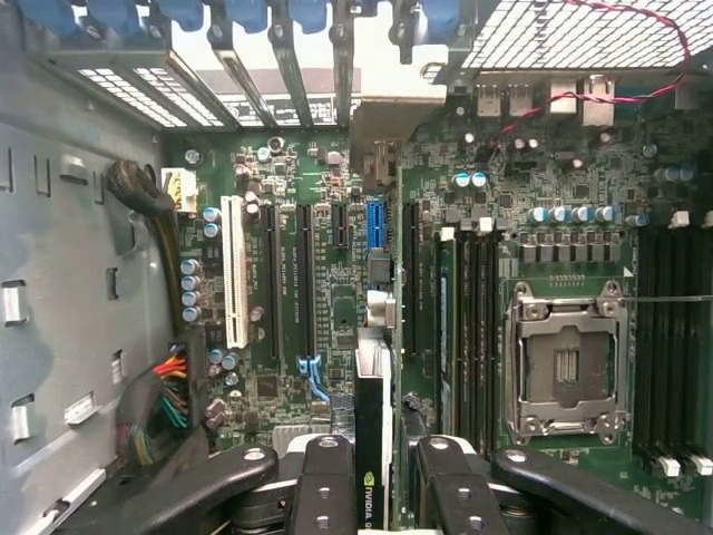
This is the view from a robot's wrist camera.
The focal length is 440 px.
How far into the scene is the spot at [282, 236], counting from the camera? Tell me briefly.
In this image, the depth of the spot at [282, 236] is roughly 25.8 centimetres.
Measure the spot at [430, 344] to the spot at [282, 236], straight line. Tell me briefly.
The estimated distance from the spot at [282, 236] to the spot at [430, 344] is 10.9 centimetres.
How far does the spot at [613, 460] lie from the point of view of this shot? Tell me briefly.
The z-distance from the camera to the spot at [613, 460] is 27.3 centimetres.
